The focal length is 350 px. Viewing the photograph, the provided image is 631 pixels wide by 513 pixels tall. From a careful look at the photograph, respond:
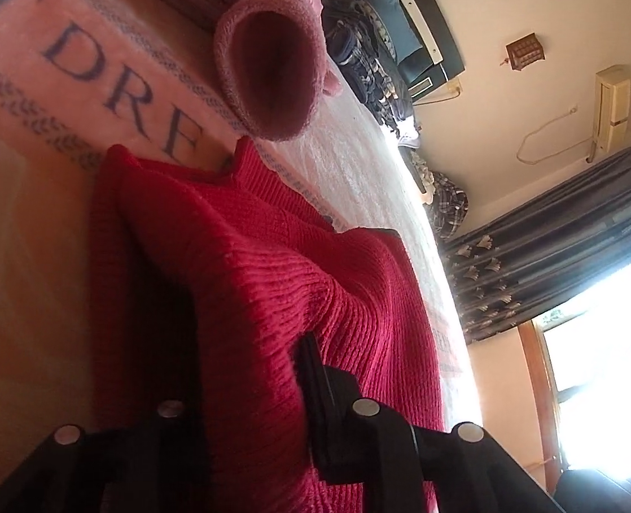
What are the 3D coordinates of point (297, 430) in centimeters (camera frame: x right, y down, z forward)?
(-0.3, 4.3, 7.8)

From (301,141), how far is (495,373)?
2.70 metres

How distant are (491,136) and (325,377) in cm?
262.5

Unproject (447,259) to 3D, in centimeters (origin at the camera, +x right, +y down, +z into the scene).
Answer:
(115.3, 2.4, 288.0)

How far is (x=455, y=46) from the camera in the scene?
60.77 inches

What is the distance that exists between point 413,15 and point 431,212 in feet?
4.39

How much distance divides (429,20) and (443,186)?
1.23 metres

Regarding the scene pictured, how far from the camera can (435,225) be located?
8.073ft

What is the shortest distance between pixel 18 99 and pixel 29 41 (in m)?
0.04

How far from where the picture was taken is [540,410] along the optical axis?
2.07 m

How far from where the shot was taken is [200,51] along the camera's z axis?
23.0 centimetres

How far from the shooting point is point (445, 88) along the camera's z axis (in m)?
1.81

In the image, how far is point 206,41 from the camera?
0.25 metres

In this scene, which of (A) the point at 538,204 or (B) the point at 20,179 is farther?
(A) the point at 538,204

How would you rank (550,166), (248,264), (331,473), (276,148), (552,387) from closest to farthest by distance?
(331,473) → (248,264) → (276,148) → (552,387) → (550,166)

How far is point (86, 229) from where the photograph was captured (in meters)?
0.11

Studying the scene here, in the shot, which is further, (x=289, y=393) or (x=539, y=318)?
(x=539, y=318)

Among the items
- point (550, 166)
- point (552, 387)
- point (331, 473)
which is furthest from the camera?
point (550, 166)

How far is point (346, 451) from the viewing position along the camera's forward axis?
7.1 centimetres

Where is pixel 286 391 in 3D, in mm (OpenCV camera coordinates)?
(-7, 34, 83)

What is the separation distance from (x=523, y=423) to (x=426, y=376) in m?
2.75

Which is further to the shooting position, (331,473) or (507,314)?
(507,314)

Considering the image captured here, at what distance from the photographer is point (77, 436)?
5.7 cm
